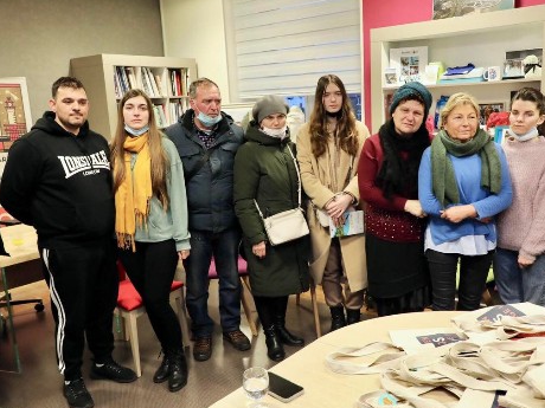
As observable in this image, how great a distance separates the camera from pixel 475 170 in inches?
89.5

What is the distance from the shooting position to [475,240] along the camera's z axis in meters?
2.30

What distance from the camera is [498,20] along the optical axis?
3.63m

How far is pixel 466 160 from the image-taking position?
7.53 feet

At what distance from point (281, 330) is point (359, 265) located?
63 cm

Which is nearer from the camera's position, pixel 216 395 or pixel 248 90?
pixel 216 395

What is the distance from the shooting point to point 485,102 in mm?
4082

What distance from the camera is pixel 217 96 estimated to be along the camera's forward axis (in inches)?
107

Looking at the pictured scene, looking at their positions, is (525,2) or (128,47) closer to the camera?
(525,2)

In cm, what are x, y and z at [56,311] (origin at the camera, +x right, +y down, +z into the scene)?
(-102, 51, 252)

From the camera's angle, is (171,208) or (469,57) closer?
(171,208)

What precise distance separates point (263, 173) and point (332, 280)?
0.77 metres

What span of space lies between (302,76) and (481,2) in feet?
6.19

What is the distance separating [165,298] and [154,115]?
92 centimetres

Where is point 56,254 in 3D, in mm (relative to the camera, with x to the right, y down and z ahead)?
(-963, 228, 2387)

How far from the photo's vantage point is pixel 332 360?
1379 millimetres

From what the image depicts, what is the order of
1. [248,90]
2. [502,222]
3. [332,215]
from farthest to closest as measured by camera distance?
[248,90] → [332,215] → [502,222]

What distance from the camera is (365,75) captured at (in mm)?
4701

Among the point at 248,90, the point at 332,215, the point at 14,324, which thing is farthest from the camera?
the point at 248,90

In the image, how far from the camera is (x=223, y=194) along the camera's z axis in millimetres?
2780

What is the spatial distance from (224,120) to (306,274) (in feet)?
3.11

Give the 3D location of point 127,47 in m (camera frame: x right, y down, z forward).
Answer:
(-1.55, -1.68, 5.73)

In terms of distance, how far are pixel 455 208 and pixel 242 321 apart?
5.89ft
